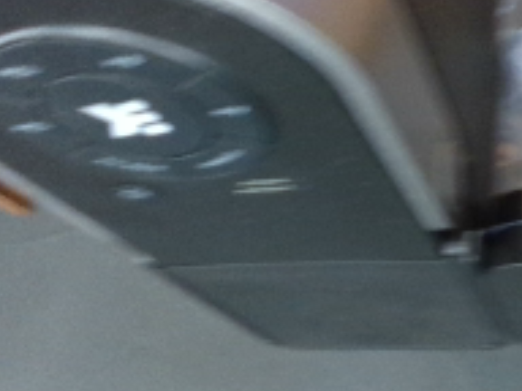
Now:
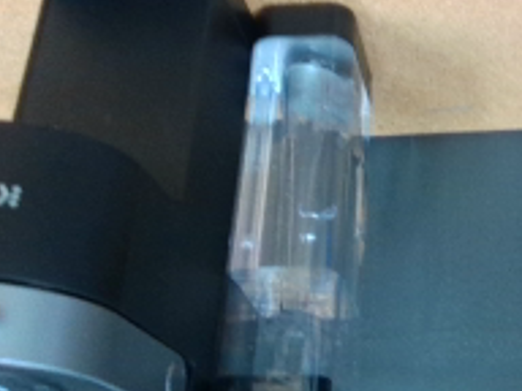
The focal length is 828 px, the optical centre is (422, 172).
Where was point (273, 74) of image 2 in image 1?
out of view
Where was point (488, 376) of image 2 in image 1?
out of view
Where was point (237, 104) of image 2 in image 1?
out of view
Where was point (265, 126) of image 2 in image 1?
out of view
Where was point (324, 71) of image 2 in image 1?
out of view
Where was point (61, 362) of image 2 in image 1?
out of view
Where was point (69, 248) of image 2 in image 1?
out of view
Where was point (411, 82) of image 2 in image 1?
out of view
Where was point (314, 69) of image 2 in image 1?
out of view
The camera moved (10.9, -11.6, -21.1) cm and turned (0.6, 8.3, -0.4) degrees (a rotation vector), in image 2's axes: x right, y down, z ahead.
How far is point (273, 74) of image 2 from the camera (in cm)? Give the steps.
In image 1: out of view, so can't triangulate
Depth ≈ 61.8 cm
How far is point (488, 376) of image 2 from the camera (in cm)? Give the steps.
In image 1: out of view, so can't triangulate
Depth ≈ 70.1 cm
